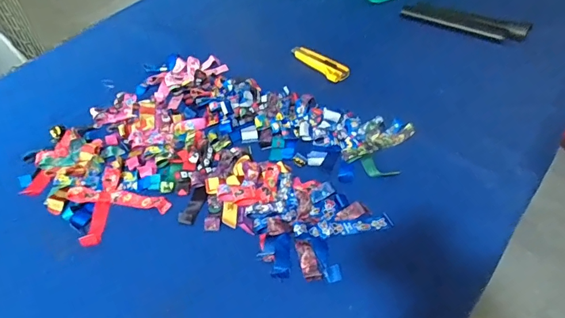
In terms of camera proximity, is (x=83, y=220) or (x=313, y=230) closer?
(x=313, y=230)

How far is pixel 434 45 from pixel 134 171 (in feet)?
2.128

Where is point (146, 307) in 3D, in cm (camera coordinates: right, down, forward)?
(-16.3, 17.7, 49.1)

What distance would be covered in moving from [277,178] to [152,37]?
53.0 centimetres

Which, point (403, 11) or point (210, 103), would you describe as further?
point (403, 11)

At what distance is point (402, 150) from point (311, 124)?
147 millimetres

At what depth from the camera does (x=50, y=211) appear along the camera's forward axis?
0.617 m

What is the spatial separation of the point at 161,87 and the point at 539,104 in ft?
2.153

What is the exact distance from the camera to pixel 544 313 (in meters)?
1.164

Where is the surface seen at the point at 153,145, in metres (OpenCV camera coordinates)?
(-0.215, -0.022, 0.683)

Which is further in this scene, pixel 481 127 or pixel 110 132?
pixel 110 132

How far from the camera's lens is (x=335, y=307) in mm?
468

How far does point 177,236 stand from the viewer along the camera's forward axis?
1.824 feet

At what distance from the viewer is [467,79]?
0.825 m

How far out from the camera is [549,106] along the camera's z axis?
2.101 feet

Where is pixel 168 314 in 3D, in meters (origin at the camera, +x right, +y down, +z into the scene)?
(-0.133, 0.182, 0.481)

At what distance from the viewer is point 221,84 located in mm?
775

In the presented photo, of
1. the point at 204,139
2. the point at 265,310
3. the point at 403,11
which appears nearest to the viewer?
the point at 265,310

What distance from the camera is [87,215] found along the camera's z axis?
594 mm

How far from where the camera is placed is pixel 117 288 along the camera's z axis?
51.5 centimetres

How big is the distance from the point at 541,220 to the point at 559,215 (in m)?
0.051

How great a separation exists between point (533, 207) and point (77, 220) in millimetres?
1286

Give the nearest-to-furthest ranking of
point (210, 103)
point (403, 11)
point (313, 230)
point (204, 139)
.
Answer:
point (313, 230) < point (204, 139) < point (210, 103) < point (403, 11)
